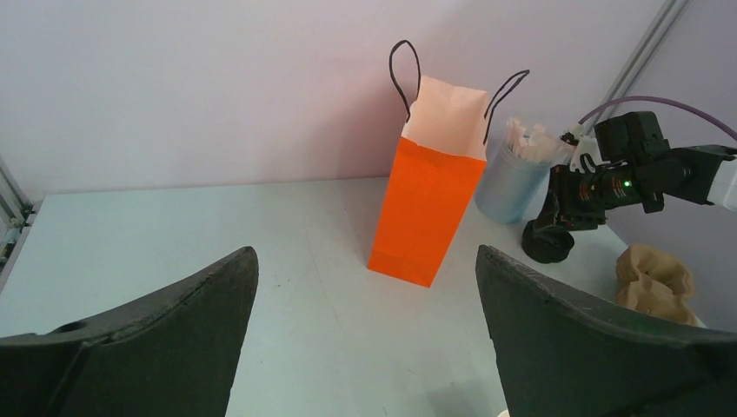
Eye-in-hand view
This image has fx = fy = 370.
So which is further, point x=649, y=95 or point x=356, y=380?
Point x=649, y=95
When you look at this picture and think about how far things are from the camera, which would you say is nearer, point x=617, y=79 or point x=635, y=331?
Point x=635, y=331
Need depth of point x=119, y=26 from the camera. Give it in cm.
50.3 centimeters
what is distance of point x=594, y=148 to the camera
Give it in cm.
58.0 centimeters
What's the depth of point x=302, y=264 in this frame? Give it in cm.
62.2 centimeters
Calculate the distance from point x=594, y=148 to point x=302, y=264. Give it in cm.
50.3 centimeters
